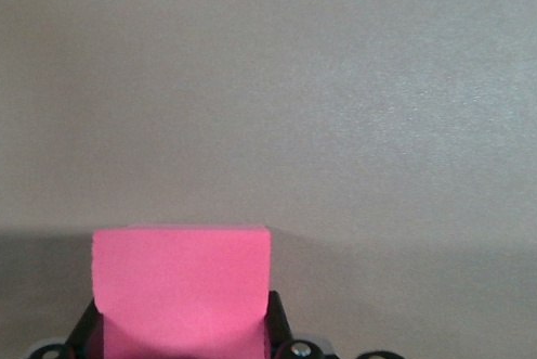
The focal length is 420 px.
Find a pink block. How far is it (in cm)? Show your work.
Location: (182, 291)
Opposite edges: (105, 321), (263, 321)
Size in the image = 263 - 105 = 158 px
Real size: about 5.1 cm
Distance from the camera = focal length * real size / size in the image = 420 * 5.1 / 158 = 13.6 cm
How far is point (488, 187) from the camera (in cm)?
19.3
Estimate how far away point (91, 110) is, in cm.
20.7
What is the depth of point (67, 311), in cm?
20.3
